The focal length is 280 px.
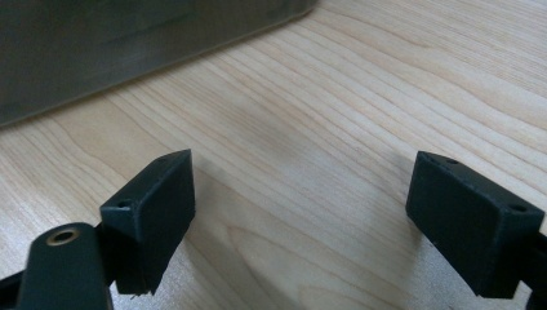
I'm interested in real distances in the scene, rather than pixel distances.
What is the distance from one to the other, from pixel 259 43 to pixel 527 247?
0.128 meters

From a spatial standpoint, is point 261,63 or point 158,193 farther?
point 261,63

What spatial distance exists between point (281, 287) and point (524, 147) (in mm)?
111

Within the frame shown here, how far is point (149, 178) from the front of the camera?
0.072 meters

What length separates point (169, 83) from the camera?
0.428ft

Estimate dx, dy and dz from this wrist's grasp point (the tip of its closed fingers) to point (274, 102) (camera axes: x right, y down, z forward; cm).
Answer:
(-0.8, -3.0, 1.2)

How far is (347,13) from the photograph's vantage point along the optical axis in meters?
0.153

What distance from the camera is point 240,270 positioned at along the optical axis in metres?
0.092

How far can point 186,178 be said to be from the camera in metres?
0.085

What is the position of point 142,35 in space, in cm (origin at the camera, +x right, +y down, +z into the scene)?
(-5.5, -5.0, 11.8)

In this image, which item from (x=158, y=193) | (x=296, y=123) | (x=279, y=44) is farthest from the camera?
(x=279, y=44)

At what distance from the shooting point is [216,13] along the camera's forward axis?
128 millimetres

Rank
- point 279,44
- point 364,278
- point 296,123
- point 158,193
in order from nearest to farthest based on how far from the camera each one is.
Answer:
1. point 158,193
2. point 364,278
3. point 296,123
4. point 279,44

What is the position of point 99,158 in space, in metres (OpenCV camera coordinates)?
(-0.070, 0.001, 0.112)

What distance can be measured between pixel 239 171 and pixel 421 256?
0.070 m

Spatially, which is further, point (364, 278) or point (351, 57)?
point (351, 57)

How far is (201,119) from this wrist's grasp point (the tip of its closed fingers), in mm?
46

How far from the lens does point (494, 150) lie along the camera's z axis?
113mm

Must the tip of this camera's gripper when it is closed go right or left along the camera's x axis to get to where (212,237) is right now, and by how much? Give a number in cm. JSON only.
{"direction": "left", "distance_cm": 3.0}

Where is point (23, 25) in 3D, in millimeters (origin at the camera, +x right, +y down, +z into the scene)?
(-86, -45, 97)

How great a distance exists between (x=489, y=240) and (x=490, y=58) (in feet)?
0.382

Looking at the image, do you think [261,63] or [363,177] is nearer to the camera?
[363,177]

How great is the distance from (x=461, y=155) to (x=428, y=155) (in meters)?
0.041

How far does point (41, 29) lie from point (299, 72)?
3.98 inches

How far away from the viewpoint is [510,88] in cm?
12.7

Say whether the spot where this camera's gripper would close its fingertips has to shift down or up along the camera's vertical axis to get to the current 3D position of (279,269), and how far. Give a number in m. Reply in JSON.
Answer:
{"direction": "down", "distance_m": 0.031}

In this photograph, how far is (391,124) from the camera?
119 mm
